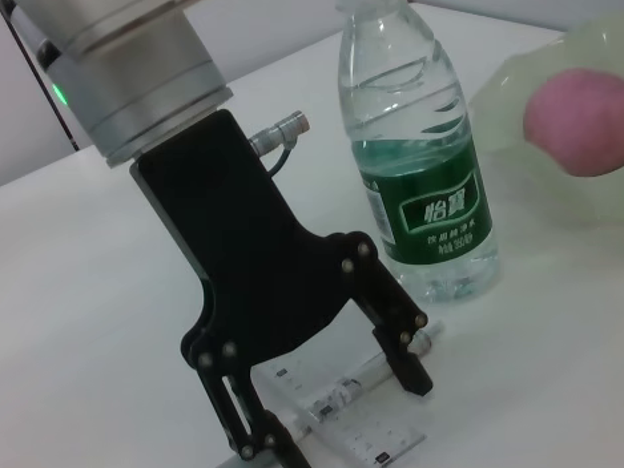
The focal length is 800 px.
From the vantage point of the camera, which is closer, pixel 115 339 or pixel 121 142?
pixel 121 142

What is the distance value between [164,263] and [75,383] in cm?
11.9

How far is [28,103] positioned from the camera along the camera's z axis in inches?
32.25

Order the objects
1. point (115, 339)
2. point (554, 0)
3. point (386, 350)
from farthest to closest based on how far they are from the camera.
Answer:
point (554, 0), point (115, 339), point (386, 350)

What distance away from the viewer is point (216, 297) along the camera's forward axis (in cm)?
30.3

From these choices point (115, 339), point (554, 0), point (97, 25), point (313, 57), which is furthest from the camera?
point (313, 57)

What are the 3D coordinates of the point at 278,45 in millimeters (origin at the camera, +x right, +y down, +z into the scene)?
(-36, -206, 893)

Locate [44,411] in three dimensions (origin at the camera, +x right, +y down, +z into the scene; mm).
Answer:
(-149, 99, 457)

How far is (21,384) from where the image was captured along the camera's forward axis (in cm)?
48.7

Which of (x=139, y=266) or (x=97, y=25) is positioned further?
(x=139, y=266)

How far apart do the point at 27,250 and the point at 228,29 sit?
0.34m

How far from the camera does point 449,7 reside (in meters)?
0.86

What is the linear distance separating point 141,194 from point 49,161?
21.4 cm

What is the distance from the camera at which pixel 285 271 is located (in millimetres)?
308

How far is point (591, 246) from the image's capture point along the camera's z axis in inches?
16.78

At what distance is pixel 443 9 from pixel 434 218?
52.5 cm

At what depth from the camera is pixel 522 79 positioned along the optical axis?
51.9 centimetres

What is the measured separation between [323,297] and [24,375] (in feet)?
0.85

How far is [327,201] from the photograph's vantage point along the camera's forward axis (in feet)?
1.86

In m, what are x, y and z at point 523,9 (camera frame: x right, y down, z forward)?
(0.195, -0.206, 0.743)

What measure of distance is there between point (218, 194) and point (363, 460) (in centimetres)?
13.5

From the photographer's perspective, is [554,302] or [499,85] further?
[499,85]

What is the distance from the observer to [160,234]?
606 millimetres
